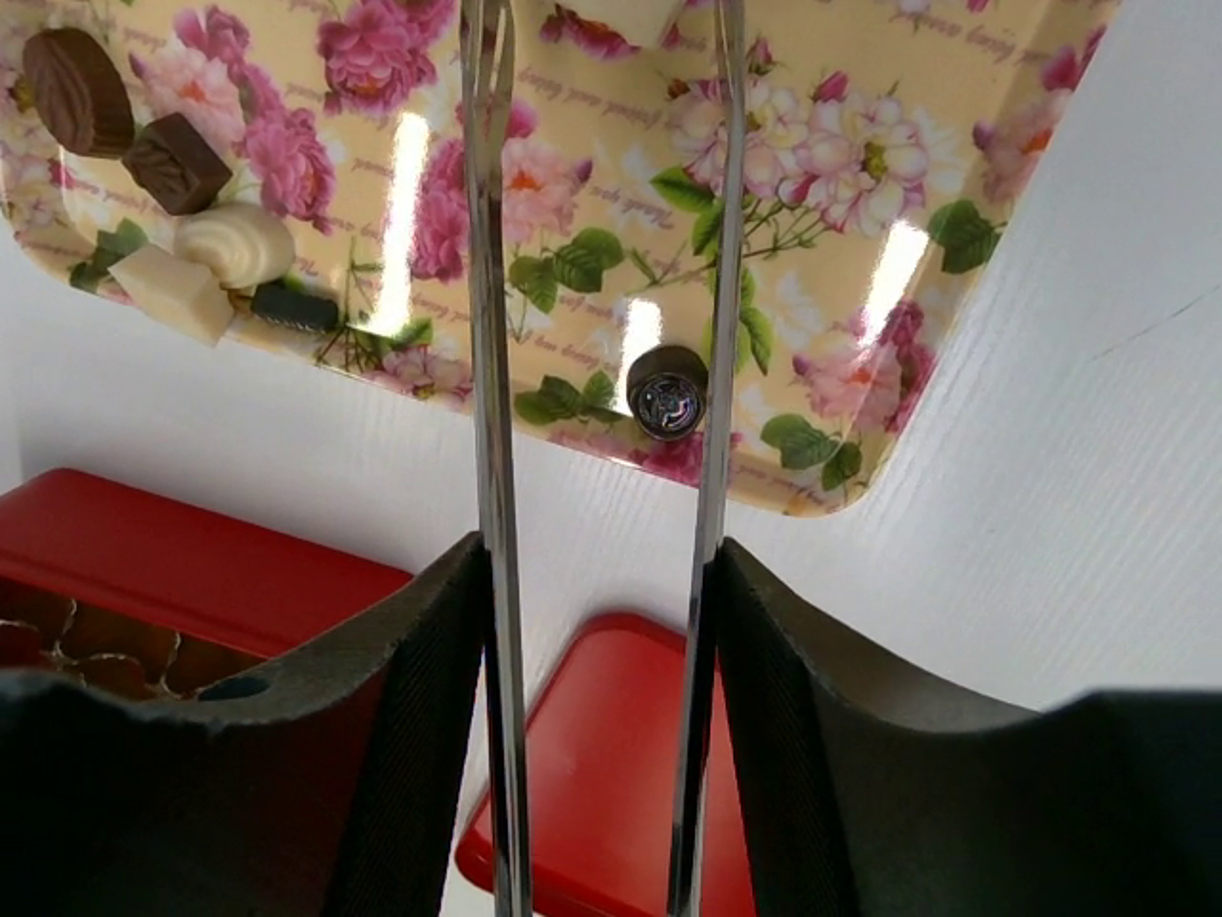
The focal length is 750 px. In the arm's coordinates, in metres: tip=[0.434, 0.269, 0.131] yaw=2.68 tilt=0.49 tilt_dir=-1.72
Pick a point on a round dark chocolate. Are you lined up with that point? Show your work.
Round dark chocolate: at (669, 381)
Spot straight below the gripper: (653, 399)
Gap right in the image ~ 0.004 m
Gap up in the image ~ 0.007 m
Image right, in the arm's axes = (cos(yaw), sin(yaw)) = (cos(2.68), sin(2.68)) = (-0.895, 0.445)
Image up, in the arm's axes = (-sin(yaw), cos(yaw)) = (-0.445, -0.895)
Move = gap right * image right + gap up * image up = 0.004 * (-0.895, 0.445) + 0.007 * (-0.445, -0.895) = (-0.007, -0.004) m
Goal = tip + move = (0.434, 0.269) + (-0.007, -0.004) = (0.427, 0.265) m
Length of the move = sqrt((-0.007)**2 + (-0.004)**2) = 0.008 m
Lined up (within 0.02 m)? 0.008 < 0.02, so yes
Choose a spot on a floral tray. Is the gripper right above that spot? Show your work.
Floral tray: at (905, 115)
Spot straight below the gripper: (653, 399)
Gap right in the image ~ 0.065 m
Gap up in the image ~ 0.081 m
Image right, in the arm's axes = (cos(yaw), sin(yaw)) = (cos(2.68), sin(2.68)) = (-0.895, 0.445)
Image up, in the arm's axes = (-sin(yaw), cos(yaw)) = (-0.445, -0.895)
Move = gap right * image right + gap up * image up = 0.065 * (-0.895, 0.445) + 0.081 * (-0.445, -0.895) = (-0.094, -0.044) m
Goal = tip + move = (0.434, 0.269) + (-0.094, -0.044) = (0.340, 0.225) m
Length of the move = sqrt((-0.094)**2 + (-0.044)**2) = 0.104 m
Lined up (within 0.02 m)? 0.104 >= 0.02, so no
